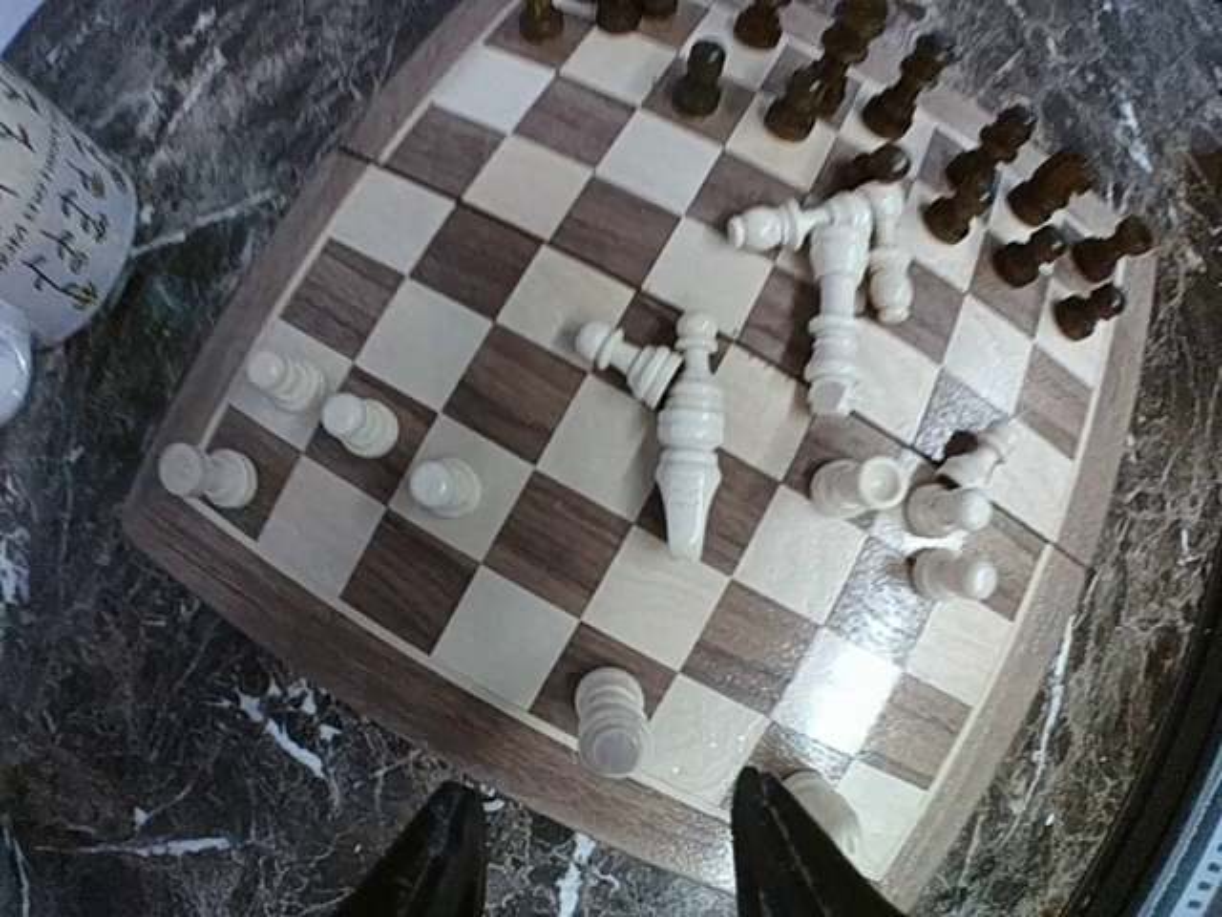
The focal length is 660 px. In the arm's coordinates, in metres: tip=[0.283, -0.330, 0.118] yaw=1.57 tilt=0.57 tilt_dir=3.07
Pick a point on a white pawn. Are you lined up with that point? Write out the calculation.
White pawn: pixel (222, 476)
Going straight down, the gripper lands at: (602, 747)
Error right in the picture ~ -0.103 m
Error up in the picture ~ 0.062 m
Picture right, in the arm's axes = (cos(yaw), sin(yaw)) = (cos(1.57), sin(1.57)) = (0.001, 1.000)
Picture up, in the arm's axes = (-sin(yaw), cos(yaw)) = (-1.000, 0.001)
Move = error right * picture right + error up * picture up = -0.103 * (0.001, 1.000) + 0.062 * (-1.000, 0.001) = (-0.062, -0.103) m
New position = tip + move = (0.283, -0.330) + (-0.062, -0.103) = (0.221, -0.433) m
Length of the move = sqrt((-0.062)**2 + (-0.103)**2) = 0.120 m
Lined up (within 0.02 m)? 0.120 >= 0.02, so no
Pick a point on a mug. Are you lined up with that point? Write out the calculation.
Mug: pixel (65, 199)
Going straight down, the gripper lands at: (602, 747)
Error right in the picture ~ -0.177 m
Error up in the picture ~ 0.154 m
Picture right, in the arm's axes = (cos(yaw), sin(yaw)) = (cos(1.57), sin(1.57)) = (0.001, 1.000)
Picture up, in the arm's axes = (-sin(yaw), cos(yaw)) = (-1.000, 0.001)
Move = error right * picture right + error up * picture up = -0.177 * (0.001, 1.000) + 0.154 * (-1.000, 0.001) = (-0.154, -0.177) m
New position = tip + move = (0.283, -0.330) + (-0.154, -0.177) = (0.129, -0.507) m
Length of the move = sqrt((-0.154)**2 + (-0.177)**2) = 0.235 m
Lined up (within 0.02 m)? 0.235 >= 0.02, so no
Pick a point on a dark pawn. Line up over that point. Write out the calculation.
Dark pawn: pixel (1012, 128)
Going straight down, the gripper lands at: (602, 747)
Error right in the picture ~ 0.130 m
Error up in the picture ~ 0.161 m
Picture right, in the arm's axes = (cos(yaw), sin(yaw)) = (cos(1.57), sin(1.57)) = (0.001, 1.000)
Picture up, in the arm's axes = (-sin(yaw), cos(yaw)) = (-1.000, 0.001)
Move = error right * picture right + error up * picture up = 0.130 * (0.001, 1.000) + 0.161 * (-1.000, 0.001) = (-0.161, 0.130) m
New position = tip + move = (0.283, -0.330) + (-0.161, 0.130) = (0.122, -0.200) m
Length of the move = sqrt((-0.161)**2 + 0.130**2) = 0.207 m
Already lined up (within 0.02 m)? 0.207 >= 0.02, so no
